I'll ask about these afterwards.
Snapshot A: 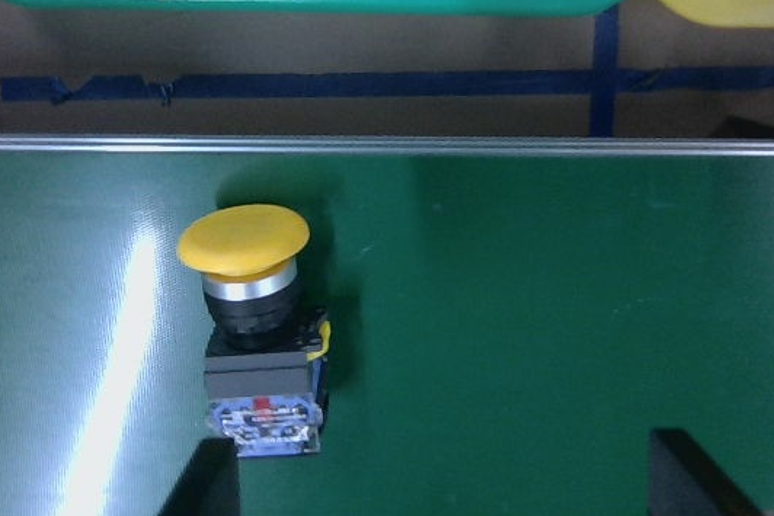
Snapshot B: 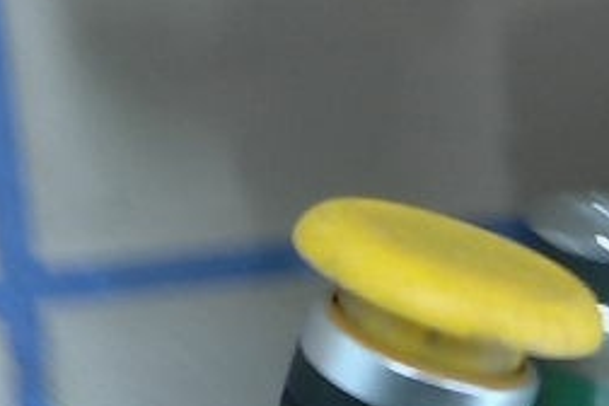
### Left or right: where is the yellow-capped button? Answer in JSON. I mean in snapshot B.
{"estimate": "right"}

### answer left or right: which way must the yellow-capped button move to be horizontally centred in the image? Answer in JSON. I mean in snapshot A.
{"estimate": "right"}

